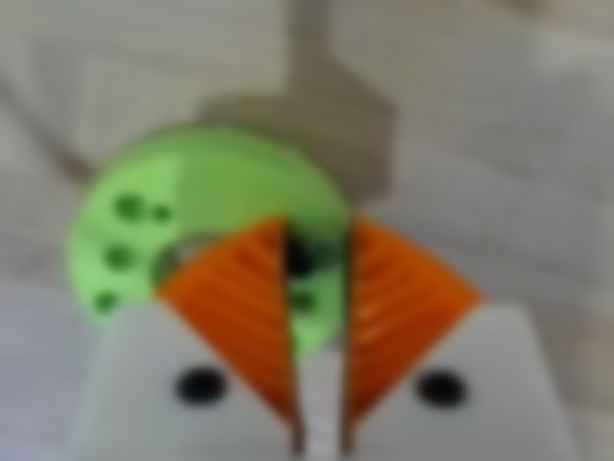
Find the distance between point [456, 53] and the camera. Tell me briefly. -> About 8 inches from the camera.
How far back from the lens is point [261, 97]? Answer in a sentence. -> The depth is 8 inches.
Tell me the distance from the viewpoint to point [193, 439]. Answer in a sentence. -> It's 5 inches away.
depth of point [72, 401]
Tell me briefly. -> 11 inches.
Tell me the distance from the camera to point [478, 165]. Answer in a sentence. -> It's roughly 8 inches from the lens.
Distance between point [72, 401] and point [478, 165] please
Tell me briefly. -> Just about 7 inches.
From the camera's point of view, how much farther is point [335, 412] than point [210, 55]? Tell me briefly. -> About 3 inches.
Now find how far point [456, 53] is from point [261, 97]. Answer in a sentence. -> That's roughly 2 inches.
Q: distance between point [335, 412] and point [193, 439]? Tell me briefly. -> Looks like 6 inches.
